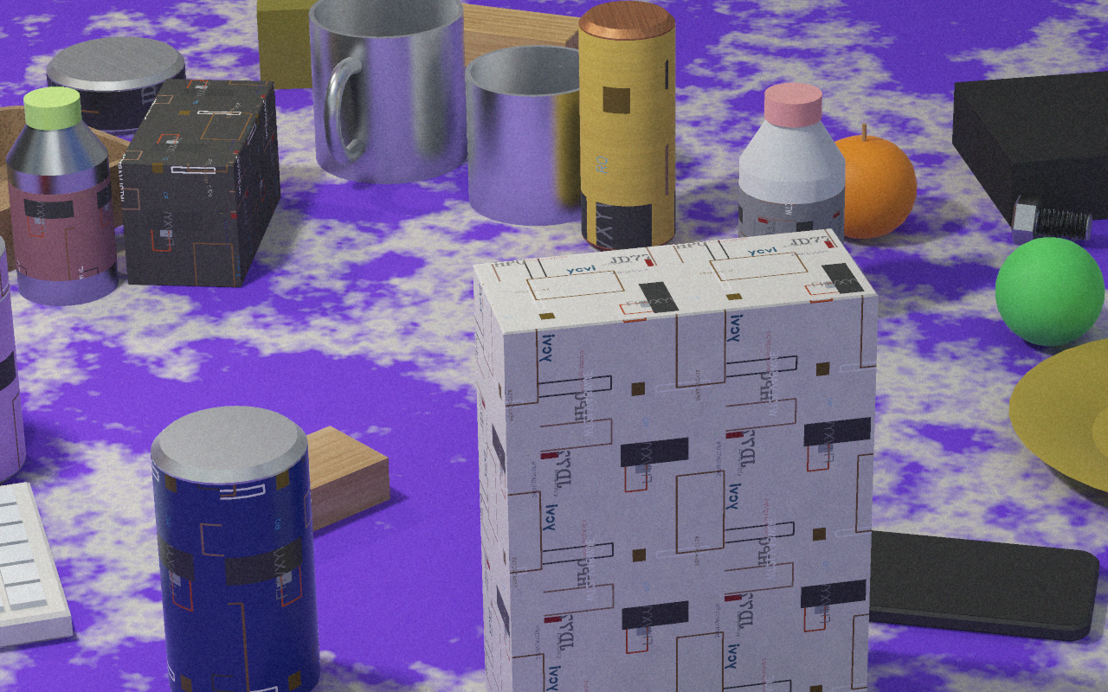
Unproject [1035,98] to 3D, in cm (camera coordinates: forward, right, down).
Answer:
(192.7, 28.2, -14.5)

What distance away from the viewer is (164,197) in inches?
70.26

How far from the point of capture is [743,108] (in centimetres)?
202.7

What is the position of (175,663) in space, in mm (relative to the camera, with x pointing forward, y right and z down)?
(1411, -162, 136)

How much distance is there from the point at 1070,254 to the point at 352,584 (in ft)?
1.42

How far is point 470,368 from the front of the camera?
67.38 inches

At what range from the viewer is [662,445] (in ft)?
4.33

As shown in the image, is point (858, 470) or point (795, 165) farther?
point (795, 165)

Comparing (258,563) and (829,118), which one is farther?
(829,118)

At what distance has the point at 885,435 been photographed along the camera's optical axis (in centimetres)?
163.6

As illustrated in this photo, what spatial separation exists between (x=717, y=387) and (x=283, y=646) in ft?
0.75

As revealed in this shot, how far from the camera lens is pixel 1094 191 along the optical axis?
1859 mm

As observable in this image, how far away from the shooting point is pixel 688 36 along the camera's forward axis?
2140mm

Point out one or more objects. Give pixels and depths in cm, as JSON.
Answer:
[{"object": "box", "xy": [200, 182], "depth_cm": 177.8}, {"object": "bolt", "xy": [1046, 221], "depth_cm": 183.0}]

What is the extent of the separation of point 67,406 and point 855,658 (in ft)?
1.60

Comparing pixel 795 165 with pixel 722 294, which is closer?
pixel 722 294

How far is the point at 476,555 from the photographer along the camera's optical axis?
60.43 inches

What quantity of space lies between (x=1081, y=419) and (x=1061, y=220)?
221 millimetres
